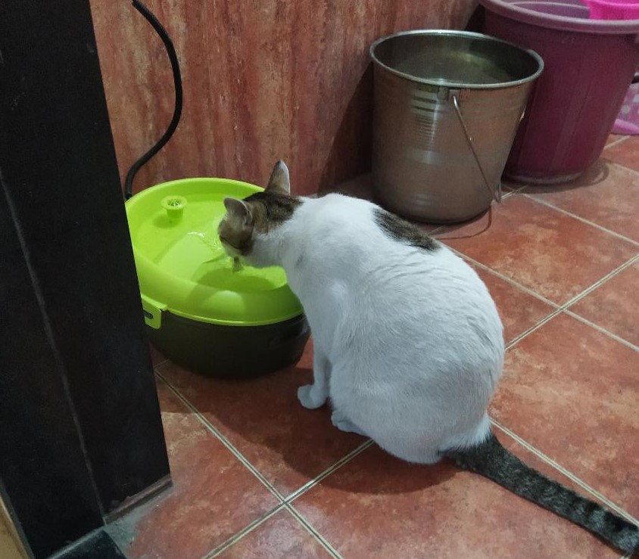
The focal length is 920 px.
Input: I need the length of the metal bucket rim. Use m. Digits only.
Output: 0.26
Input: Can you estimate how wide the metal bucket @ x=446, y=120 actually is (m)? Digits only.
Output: 0.31
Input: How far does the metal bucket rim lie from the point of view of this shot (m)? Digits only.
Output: 1.34
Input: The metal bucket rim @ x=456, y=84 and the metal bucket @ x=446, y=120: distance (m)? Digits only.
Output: 0.06
